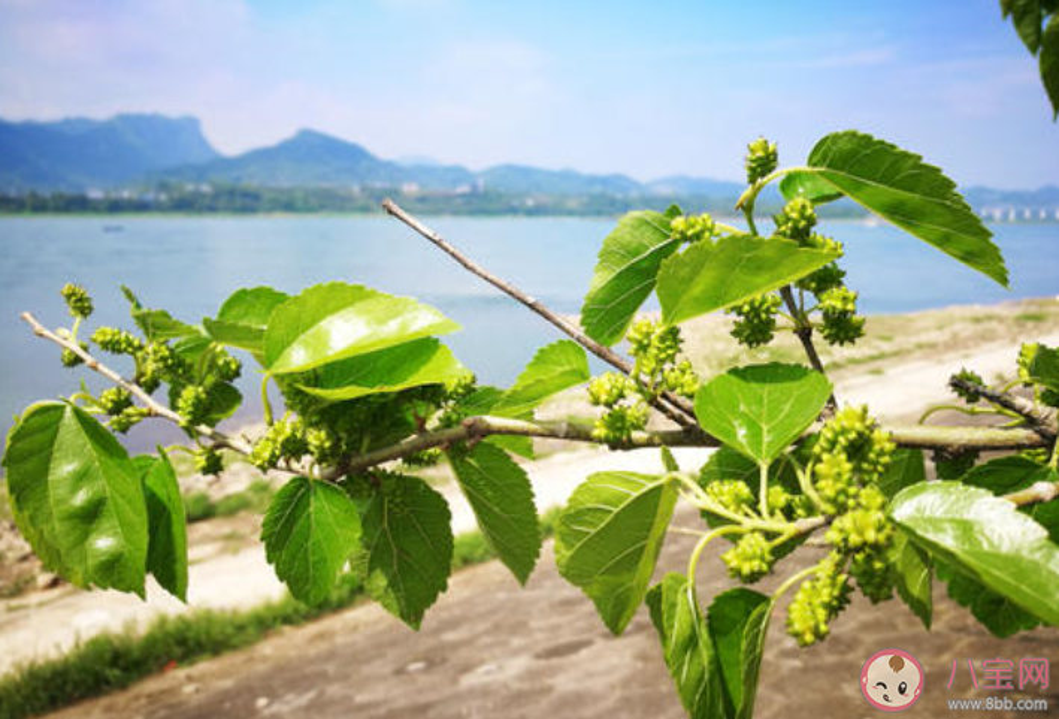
- How much further from the camera does the surface at (687,229) appear to be than the surface at (1001,576)? [millimetres] Format: JSON
- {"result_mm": 67}
- Let me know the depth of the brown branch at (553,432). [millimetres] Format: JSON
- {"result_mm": 206}
- Hey, which is nearer the camera, the unripe green mulberry at (819,601) or the surface at (162,363)? Format: JSON
- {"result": "unripe green mulberry at (819,601)"}
- What distance separates the green leaf at (907,196) from the camera? [millimetres] Format: JSON
- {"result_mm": 203}
- How far from the camera would you say the surface at (862,508) is? [millimetres] Format: JSON
- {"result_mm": 176}
- Not the pixel distance, the real one: how far is the green leaf at (907,196) from the unripe green mulberry at (819,601)? [millimetres] Format: JSON
- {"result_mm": 100}
